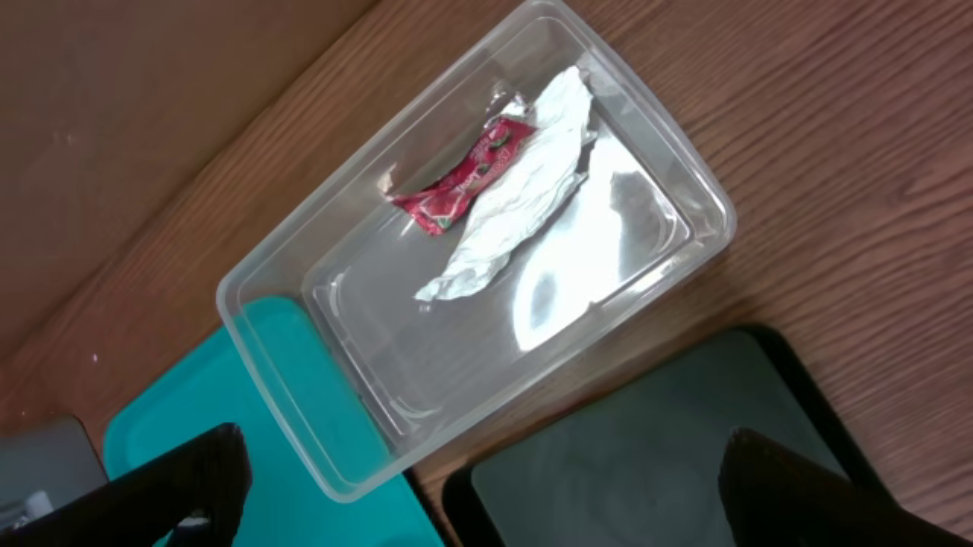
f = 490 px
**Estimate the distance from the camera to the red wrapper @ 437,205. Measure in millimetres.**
392 mm

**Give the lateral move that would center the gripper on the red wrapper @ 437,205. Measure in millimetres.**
38 mm left

